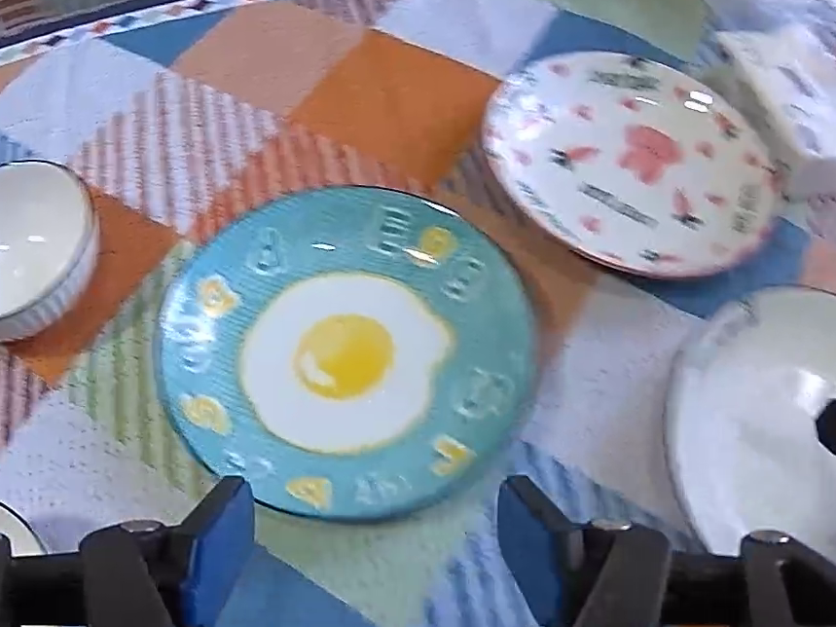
Query: Would the small white bowl near (5, 258) sit on the right once the photo is rotated through 180 degrees?
Result: yes
Query: Suppose a half-photo thumbnail must include the small white bowl near (5, 258). Which half, left or right, should it show?
Result: left
